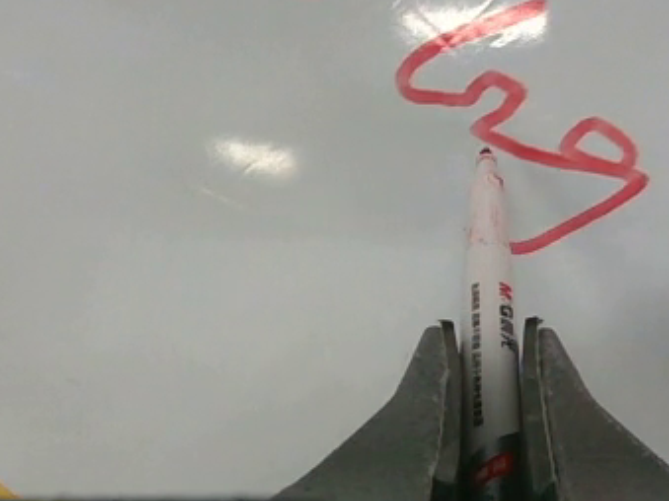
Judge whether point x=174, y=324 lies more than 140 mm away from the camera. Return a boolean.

true

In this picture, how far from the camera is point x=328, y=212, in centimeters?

Around 21.6 cm.

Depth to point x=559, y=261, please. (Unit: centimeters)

I'd estimate 20.0 cm.

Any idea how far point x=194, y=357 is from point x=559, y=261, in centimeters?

The distance is about 11.0 cm.

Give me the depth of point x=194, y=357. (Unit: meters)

I'd say 0.254 m.

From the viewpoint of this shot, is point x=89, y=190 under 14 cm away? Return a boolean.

false

